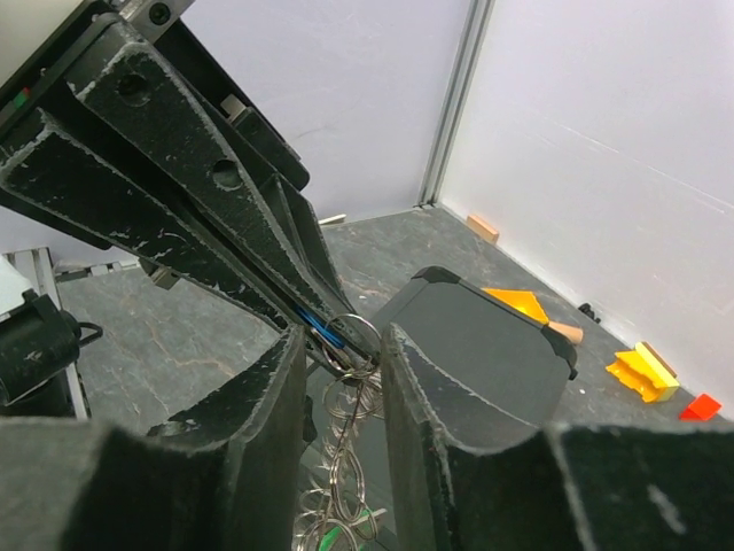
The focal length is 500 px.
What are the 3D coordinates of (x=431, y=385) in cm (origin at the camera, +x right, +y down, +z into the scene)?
(1.2, 2.1, 9.6)

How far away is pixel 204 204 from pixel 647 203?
0.738 m

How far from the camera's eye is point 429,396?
0.296 ft

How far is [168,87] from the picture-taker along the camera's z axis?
0.125m

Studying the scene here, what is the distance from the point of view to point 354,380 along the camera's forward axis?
0.551 ft

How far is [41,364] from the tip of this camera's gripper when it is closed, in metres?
0.373

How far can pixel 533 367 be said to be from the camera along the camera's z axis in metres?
0.534

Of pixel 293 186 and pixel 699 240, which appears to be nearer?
pixel 293 186

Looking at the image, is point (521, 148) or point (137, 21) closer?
point (137, 21)

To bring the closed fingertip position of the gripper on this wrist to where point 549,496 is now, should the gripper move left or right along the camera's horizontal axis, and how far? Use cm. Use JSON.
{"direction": "right", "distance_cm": 2.0}

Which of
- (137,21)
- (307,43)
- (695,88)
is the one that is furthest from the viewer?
(307,43)

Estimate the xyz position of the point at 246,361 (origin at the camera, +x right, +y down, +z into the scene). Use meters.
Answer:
(-0.148, 0.104, 0.599)

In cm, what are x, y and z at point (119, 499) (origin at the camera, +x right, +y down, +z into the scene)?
(-1.8, 1.6, 3.4)

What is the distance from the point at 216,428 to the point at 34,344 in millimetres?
417

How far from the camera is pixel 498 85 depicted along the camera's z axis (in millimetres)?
885

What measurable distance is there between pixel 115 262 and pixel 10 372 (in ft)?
1.240

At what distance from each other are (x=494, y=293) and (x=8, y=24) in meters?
0.690

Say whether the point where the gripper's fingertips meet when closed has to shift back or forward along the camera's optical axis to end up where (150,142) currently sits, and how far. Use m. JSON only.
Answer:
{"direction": "back", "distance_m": 0.019}

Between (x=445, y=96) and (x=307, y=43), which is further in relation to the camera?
(x=445, y=96)

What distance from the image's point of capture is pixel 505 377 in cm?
51.4

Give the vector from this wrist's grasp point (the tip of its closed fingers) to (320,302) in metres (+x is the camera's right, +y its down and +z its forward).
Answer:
(-0.008, -0.009, 0.009)

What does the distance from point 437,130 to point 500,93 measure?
0.149 meters

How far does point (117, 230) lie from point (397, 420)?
9.6cm

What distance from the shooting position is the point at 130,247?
0.141m

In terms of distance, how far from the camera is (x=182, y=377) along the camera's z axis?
1.844 feet

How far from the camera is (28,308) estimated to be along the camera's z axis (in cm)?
40.5

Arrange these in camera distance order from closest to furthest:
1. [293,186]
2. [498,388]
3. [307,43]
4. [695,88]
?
[293,186] < [498,388] < [695,88] < [307,43]
